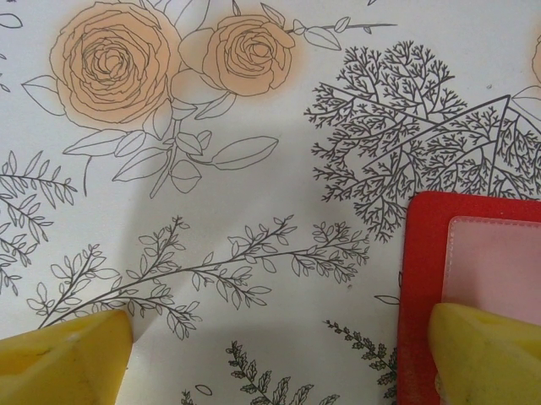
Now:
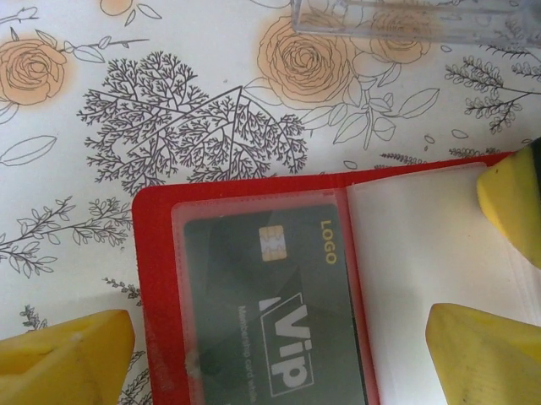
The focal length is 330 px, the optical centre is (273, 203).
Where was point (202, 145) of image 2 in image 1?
[455, 167]
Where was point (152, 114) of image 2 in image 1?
[396, 121]
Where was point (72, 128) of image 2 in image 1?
[297, 130]
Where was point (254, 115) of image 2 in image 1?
[523, 134]
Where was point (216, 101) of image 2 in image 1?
[476, 112]
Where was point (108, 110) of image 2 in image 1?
[342, 112]
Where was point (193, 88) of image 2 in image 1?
[448, 92]
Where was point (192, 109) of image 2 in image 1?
[445, 119]
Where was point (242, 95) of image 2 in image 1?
[509, 107]
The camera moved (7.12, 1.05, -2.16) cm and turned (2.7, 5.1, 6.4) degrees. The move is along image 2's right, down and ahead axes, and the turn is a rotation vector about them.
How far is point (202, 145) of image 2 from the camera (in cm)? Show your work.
Same point in image 1: (455, 167)
Lens distortion: small
Corrected for the turn = (455, 167) rotated by (-2.7, -5.1, -6.4) degrees = (414, 166)
Shift in x = 414 - 202 = 212 px
Pixels from centre = 414 - 273 = 141 px
Depth = (focal length * move right - pixels from centre * move ahead) / shift = (330 * 7.12 - 141 * (-2.16)) / 212 = (2349.6 - (-304.56)) / 212 = 2654.16 / 212 = 12.5 cm
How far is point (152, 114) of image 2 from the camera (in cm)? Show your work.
Same point in image 1: (396, 121)
Lens distortion: small
Corrected for the turn = (396, 121) rotated by (-2.7, -5.1, -6.4) degrees = (354, 128)
Shift in x = 354 - 152 = 202 px
Pixels from centre = 354 - 273 = 81 px
Depth = (focal length * move right - pixels from centre * move ahead) / shift = (330 * 7.12 - 81 * (-2.16)) / 202 = (2349.6 - (-174.96)) / 202 = 2524.56 / 202 = 12.5 cm
